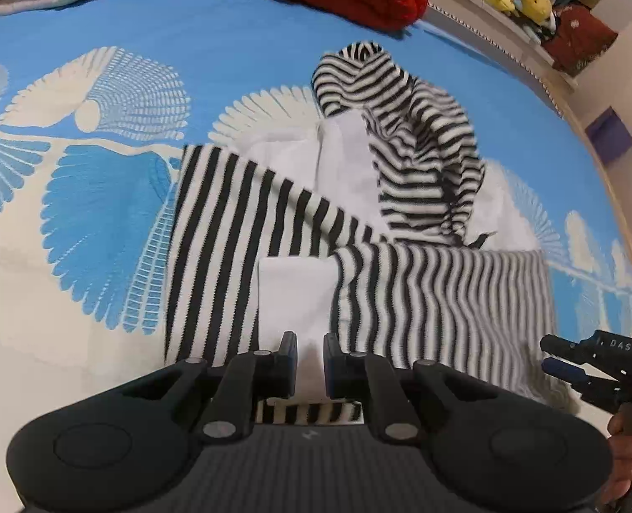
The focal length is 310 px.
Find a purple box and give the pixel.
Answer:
(608,136)

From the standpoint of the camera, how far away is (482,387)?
73 millimetres

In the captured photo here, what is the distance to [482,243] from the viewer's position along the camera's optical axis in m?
0.328

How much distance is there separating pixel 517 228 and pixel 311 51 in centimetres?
39.1

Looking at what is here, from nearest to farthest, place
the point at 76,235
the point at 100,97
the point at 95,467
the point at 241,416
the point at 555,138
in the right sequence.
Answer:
the point at 95,467 < the point at 241,416 < the point at 76,235 < the point at 100,97 < the point at 555,138

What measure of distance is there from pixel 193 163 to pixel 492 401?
0.234m

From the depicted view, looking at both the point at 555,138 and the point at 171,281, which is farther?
the point at 555,138

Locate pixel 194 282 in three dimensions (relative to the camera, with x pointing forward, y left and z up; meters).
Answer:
(0.201, 0.084, -0.018)

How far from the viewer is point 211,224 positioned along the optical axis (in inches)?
8.41

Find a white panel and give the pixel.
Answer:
(296, 302)

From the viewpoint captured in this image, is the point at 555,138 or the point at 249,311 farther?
the point at 555,138

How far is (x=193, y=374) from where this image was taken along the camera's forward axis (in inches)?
3.23

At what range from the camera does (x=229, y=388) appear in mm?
77

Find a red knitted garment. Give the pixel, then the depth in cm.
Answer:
(362, 2), 43.3 cm

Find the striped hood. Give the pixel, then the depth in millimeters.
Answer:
[412, 144], 302 millimeters

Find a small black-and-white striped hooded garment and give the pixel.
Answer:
[246, 253]

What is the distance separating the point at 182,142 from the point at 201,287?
14.7 cm

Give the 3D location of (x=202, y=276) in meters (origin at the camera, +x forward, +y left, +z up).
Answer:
(0.204, 0.078, -0.013)

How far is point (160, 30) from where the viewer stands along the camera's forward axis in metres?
0.313

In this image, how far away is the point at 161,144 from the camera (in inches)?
9.78

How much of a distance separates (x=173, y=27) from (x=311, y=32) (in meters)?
0.219

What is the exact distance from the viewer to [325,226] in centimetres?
23.8
